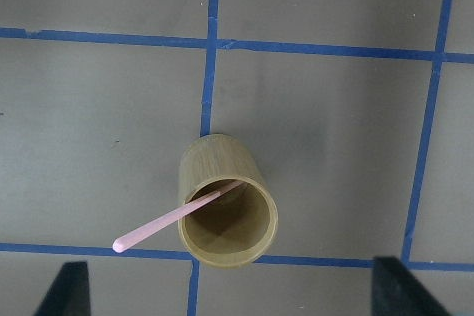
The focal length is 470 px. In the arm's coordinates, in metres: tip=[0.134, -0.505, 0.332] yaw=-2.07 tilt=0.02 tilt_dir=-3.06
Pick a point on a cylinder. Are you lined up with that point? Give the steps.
Cylinder: pixel (216, 159)
Going straight down, the gripper lands at: (201, 115)
Offset right in the picture ~ 0.011 m
Offset up in the picture ~ -0.027 m
Picture right, in the arm's axes = (cos(yaw), sin(yaw)) = (cos(-2.07), sin(-2.07)) = (-0.479, -0.878)
Picture up, in the arm's axes = (-sin(yaw), cos(yaw)) = (0.878, -0.479)
Move = offset right * picture right + offset up * picture up = 0.011 * (-0.479, -0.878) + (-0.027) * (0.878, -0.479) = (-0.029, 0.003) m
Target = tip + move = (0.134, -0.505) + (-0.029, 0.003) = (0.105, -0.502) m
Distance to move = sqrt((-0.029)**2 + 0.003**2) = 0.029 m
Lined up (within 0.02 m)? 0.029 >= 0.02, so no
